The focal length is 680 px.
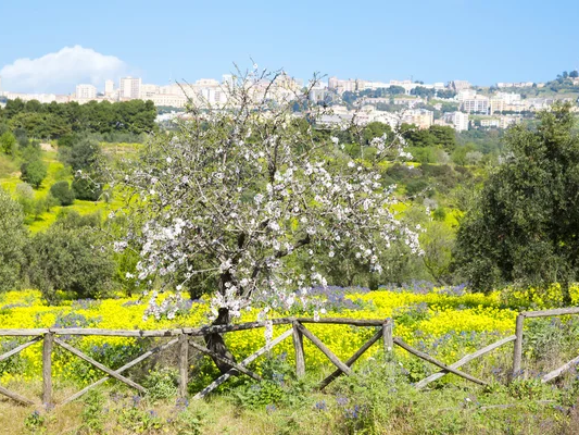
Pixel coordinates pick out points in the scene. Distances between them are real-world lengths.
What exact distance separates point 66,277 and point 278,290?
91.1 ft

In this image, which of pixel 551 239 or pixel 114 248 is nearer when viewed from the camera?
pixel 114 248

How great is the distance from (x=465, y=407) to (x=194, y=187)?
17.0 feet

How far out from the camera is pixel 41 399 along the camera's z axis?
11177mm

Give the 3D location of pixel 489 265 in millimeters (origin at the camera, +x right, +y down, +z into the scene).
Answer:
(6248, 1511, 21098)

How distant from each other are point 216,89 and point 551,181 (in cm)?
1206

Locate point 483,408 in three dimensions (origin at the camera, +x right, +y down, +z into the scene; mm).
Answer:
(2746, 2692, 9533)

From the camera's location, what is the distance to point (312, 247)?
1222 cm

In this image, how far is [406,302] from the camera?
22380 millimetres

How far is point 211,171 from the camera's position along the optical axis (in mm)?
11216

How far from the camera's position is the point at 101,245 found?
37.2 feet

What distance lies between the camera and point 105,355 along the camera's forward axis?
13026 mm

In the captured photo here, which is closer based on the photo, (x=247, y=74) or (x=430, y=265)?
(x=247, y=74)

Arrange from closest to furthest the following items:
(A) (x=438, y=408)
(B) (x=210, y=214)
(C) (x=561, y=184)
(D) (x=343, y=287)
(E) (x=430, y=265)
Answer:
(A) (x=438, y=408)
(B) (x=210, y=214)
(C) (x=561, y=184)
(D) (x=343, y=287)
(E) (x=430, y=265)

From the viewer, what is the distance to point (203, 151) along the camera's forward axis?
11.2m

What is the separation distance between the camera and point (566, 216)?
20.4 meters

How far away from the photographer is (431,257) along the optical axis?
3828cm

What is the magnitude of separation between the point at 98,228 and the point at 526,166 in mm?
13822

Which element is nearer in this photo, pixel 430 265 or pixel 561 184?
pixel 561 184

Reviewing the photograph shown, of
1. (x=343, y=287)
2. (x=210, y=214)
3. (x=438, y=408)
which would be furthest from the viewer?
(x=343, y=287)

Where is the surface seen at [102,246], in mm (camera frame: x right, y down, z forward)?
(-3077, 474, 11244)

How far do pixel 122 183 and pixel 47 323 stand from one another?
1002 centimetres

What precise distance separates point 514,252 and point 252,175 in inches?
464
